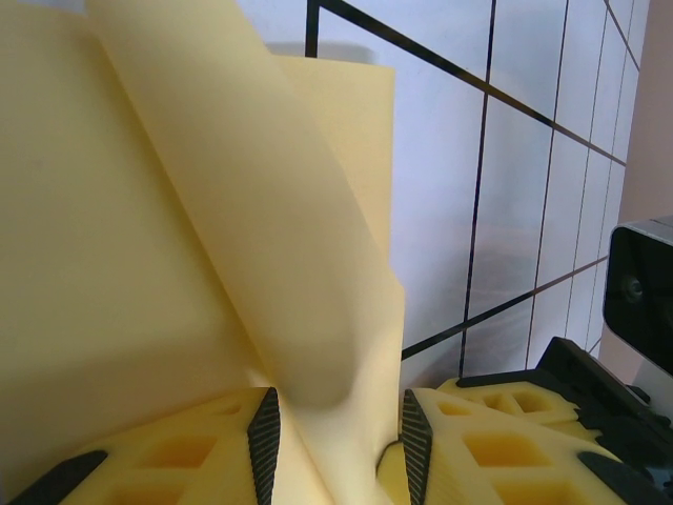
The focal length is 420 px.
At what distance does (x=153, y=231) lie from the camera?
7.4 centimetres

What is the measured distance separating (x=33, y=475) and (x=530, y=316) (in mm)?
256

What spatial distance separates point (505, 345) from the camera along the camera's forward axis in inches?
8.96

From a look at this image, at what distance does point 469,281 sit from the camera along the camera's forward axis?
7.08 inches

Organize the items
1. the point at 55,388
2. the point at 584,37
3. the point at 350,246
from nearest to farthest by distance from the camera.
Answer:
the point at 55,388
the point at 350,246
the point at 584,37

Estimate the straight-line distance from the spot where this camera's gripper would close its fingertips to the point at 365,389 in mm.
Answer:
22

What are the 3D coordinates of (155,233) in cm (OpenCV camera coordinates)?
(-3.2, -0.4, 7.4)

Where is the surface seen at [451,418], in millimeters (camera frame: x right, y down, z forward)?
(21, 29, 74)

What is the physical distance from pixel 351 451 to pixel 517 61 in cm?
18.0

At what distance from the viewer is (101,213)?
0.07m

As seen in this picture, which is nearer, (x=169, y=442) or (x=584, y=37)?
(x=169, y=442)

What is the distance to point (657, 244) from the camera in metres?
0.13

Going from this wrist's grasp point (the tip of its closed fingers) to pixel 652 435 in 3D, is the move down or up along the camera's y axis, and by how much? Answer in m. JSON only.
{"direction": "down", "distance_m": 0.021}

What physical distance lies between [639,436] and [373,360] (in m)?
0.09

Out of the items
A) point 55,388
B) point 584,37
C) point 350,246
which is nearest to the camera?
point 55,388

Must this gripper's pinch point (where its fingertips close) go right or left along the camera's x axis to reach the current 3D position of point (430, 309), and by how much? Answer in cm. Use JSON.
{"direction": "right", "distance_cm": 3.5}

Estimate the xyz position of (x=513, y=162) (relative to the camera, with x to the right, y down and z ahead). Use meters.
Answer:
(0.087, -0.045, 0.201)

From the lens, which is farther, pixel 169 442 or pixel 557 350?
pixel 557 350

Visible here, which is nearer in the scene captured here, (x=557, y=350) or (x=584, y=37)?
(x=557, y=350)

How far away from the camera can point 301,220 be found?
3.41 inches

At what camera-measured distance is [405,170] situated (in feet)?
0.43

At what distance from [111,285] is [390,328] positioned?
0.07 meters

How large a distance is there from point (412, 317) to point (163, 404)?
9.2 cm

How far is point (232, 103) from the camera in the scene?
0.239ft

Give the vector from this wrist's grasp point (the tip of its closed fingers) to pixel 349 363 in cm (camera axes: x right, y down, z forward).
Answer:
(0.2, -0.7, 1.2)

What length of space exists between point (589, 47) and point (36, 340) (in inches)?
13.60

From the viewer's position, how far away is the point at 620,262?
0.15 meters
